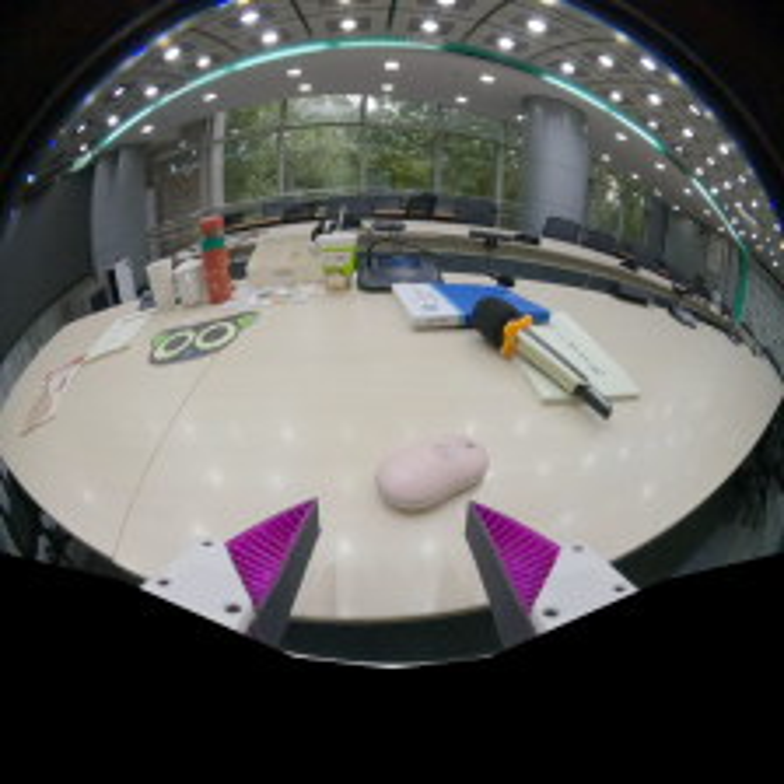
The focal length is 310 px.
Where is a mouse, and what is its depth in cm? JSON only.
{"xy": [425, 474], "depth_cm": 23.8}
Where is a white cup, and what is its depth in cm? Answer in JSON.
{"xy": [159, 274], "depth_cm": 56.3}
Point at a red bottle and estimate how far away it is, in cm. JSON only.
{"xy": [215, 243], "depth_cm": 56.3}
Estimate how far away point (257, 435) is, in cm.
30.4
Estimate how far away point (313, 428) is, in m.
0.32
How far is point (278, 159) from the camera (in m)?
3.66
